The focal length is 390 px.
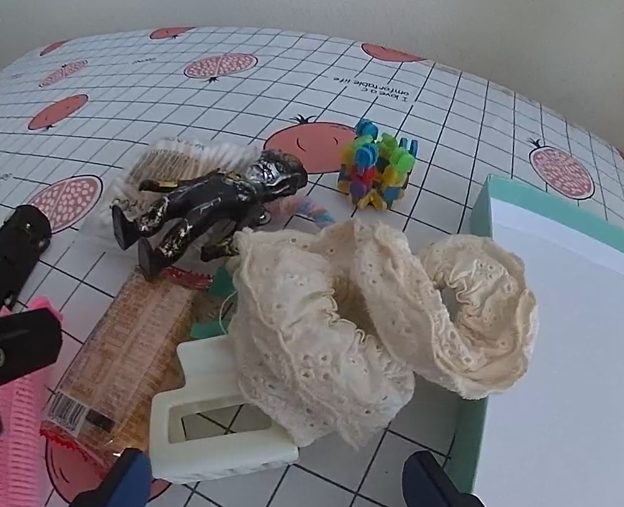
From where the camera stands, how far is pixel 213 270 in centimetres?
17.0

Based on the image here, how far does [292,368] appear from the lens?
0.10 m

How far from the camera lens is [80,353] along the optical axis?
136 mm

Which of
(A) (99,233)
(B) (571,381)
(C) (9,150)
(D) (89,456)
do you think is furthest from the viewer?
(C) (9,150)

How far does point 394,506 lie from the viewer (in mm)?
123

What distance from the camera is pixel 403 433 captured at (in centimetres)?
14.1

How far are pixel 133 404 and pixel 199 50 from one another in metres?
0.40

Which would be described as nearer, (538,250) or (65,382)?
(65,382)

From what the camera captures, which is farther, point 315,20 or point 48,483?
point 315,20

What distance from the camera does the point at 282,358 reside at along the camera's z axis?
4.14 inches

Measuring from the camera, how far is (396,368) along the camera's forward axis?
4.33 inches

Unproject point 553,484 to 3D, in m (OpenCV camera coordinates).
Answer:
(0.111, 0.091, 0.122)

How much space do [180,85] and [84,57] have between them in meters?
0.26

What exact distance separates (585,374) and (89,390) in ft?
0.76

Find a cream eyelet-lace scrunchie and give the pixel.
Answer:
(367, 320)

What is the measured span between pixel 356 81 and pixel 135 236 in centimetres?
25.3

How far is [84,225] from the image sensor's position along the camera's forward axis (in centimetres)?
21.6

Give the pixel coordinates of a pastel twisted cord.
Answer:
(310, 211)

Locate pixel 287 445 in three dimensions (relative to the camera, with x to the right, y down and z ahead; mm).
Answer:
(-7, 60, 110)
